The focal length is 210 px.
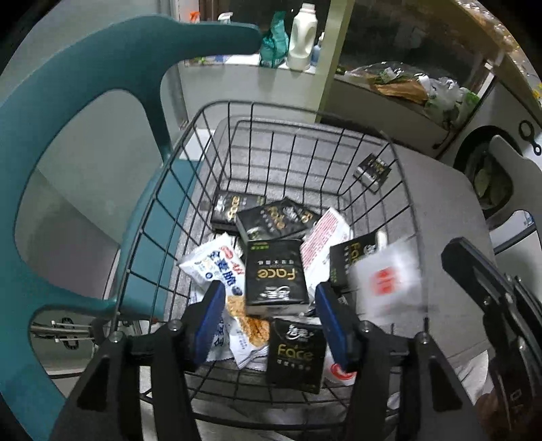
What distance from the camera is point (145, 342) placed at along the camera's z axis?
63 mm

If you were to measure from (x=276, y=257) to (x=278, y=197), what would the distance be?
0.119 meters

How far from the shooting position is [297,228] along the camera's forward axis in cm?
19.5

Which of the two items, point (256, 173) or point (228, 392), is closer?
point (228, 392)

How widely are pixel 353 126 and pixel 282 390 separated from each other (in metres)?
0.896

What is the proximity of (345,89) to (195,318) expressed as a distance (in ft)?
2.860

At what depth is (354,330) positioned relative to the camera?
0.248 feet

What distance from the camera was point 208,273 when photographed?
5.87 inches

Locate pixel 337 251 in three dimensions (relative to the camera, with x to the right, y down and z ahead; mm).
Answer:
(64, 23, 191)

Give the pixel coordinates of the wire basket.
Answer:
(217, 105)

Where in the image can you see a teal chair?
(85,85)

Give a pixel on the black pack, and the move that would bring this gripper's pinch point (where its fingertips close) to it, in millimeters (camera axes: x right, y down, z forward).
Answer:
(276, 275), offset (5, -1, 13)

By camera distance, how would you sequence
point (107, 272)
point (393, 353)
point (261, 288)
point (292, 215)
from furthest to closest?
point (107, 272) → point (292, 215) → point (261, 288) → point (393, 353)

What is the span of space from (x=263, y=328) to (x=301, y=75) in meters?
0.831

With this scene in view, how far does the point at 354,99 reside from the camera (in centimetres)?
67.1

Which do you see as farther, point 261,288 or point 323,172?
point 323,172

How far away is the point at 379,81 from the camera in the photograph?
607 mm

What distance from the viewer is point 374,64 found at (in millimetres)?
587

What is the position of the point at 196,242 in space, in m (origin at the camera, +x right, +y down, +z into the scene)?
(-0.083, 0.017, 0.226)

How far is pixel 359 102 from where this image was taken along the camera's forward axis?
0.674 m
